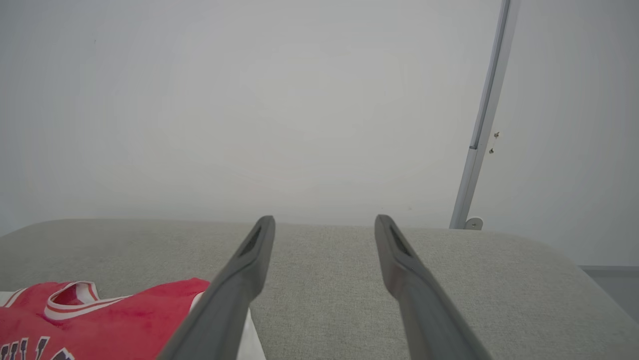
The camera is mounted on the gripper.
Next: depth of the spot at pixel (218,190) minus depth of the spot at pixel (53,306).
0.350 m

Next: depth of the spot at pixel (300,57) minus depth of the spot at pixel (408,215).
-0.140 m

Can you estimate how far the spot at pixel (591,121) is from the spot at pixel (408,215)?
0.446 m

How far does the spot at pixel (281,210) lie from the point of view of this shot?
0.616 m

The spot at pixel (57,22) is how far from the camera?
0.457 m

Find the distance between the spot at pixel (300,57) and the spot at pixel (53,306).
0.496 m

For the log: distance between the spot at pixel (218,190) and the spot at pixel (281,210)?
0.161 m

